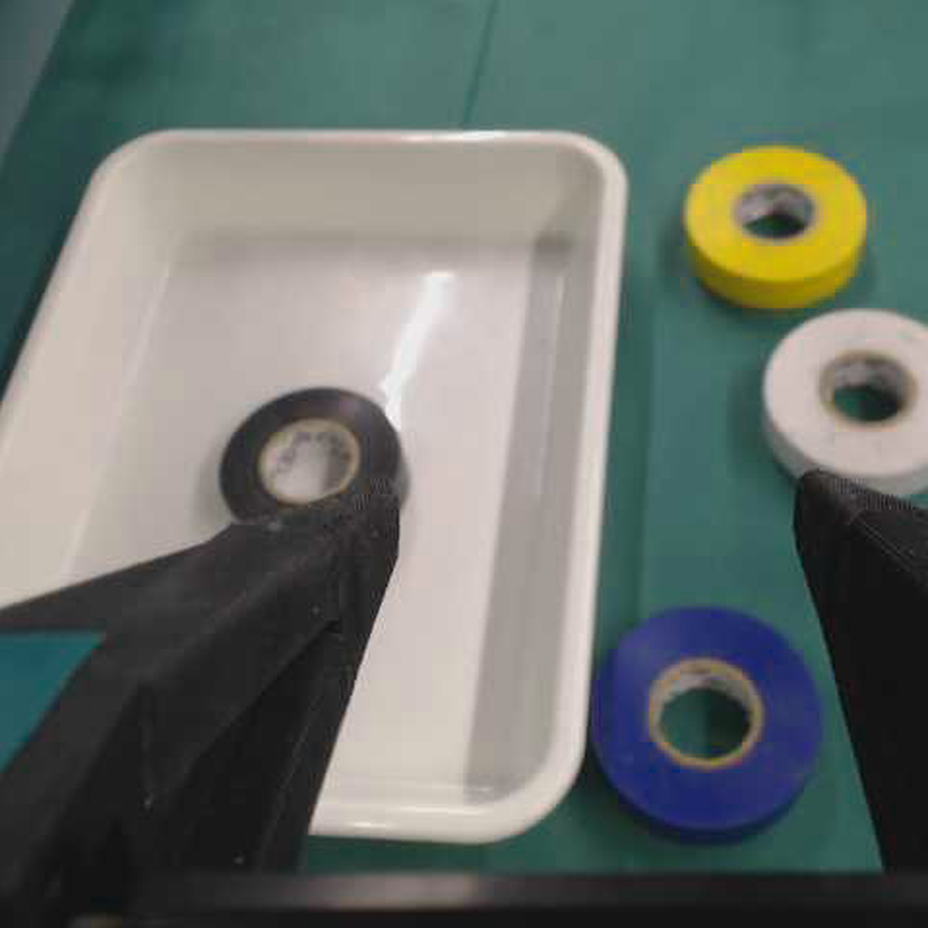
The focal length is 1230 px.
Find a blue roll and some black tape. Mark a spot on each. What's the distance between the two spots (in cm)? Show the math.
Blue roll: at (688, 648), depth ≈ 41.1 cm
Black tape: at (357, 444), depth ≈ 45.8 cm
Difference in the image plane ≈ 13.7 cm
Depth difference = 45.8 - 41.1 = 4.7 cm
Distance = sqrt(difference in the image plane^2 + depth difference^2) = sqrt(13.7^2 + 4.7^2) = 14.5 cm
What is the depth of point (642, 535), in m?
0.455
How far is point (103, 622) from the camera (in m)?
0.088
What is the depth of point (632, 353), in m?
0.501
